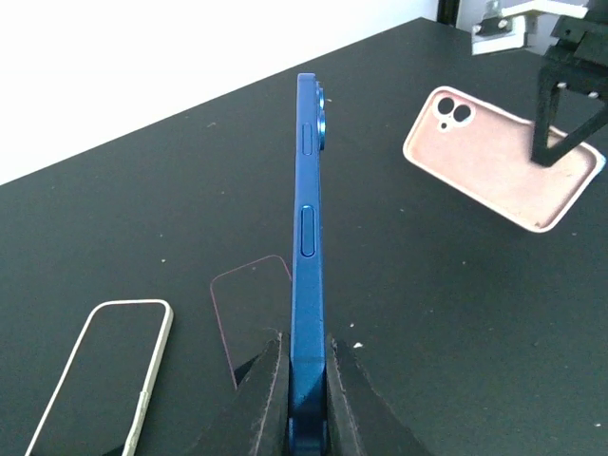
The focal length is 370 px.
**Question:** After flipping this image so left swaps with right, is the white phone @ column 93, row 415 on the right or left?
**Answer:** right

**Question:** If the robot finishes with the blue phone @ column 307, row 353 and moves on to the white phone @ column 93, row 415, is its sideways motion in the image to the left or right?
**Answer:** left

**Question:** If a second camera were placed far out along the first camera's view direction, facing back at it, which object would it see as more distant, the blue phone @ column 307, row 353 or the white phone @ column 93, row 415?
**Answer:** the blue phone

